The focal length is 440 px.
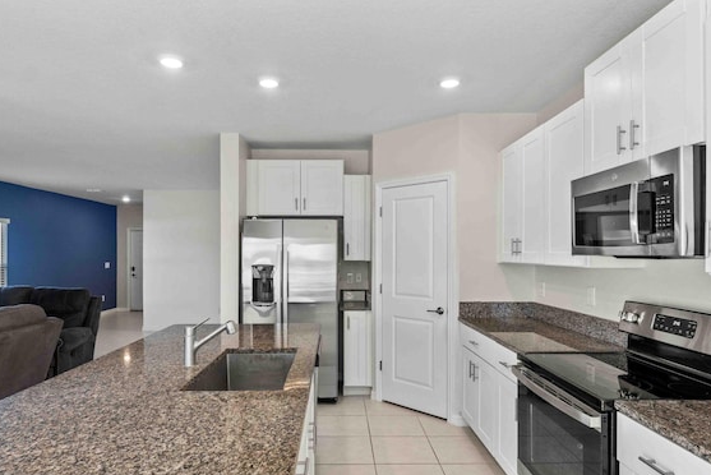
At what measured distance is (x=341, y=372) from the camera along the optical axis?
420 centimetres

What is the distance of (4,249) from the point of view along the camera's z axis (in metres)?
6.73

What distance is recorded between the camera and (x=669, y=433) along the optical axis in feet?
4.18

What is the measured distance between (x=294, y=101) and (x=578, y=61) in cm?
185

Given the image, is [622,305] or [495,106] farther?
[495,106]

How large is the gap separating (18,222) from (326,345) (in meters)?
6.13

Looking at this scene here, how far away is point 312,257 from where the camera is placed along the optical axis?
402cm

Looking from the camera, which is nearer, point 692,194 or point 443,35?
point 692,194

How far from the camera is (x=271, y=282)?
3963mm

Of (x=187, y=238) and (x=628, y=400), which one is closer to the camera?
(x=628, y=400)

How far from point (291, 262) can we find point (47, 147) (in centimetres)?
298

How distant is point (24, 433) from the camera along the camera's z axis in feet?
3.77

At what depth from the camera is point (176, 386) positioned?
1603 millimetres

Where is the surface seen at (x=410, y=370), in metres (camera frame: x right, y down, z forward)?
(0.47, 1.14, 3.78)

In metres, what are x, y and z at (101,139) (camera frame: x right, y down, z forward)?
(-2.52, -0.97, 4.30)

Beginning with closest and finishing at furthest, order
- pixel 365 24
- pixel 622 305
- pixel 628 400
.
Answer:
pixel 628 400 < pixel 365 24 < pixel 622 305

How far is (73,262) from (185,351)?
786 cm

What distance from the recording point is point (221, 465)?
100cm

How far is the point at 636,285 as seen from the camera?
2.40 meters

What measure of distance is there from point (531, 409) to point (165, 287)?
710 centimetres

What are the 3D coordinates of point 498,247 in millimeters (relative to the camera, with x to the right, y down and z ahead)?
(1124, 76, 3522)

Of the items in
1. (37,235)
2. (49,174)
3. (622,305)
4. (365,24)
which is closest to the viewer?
(365,24)

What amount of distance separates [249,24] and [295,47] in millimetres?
316
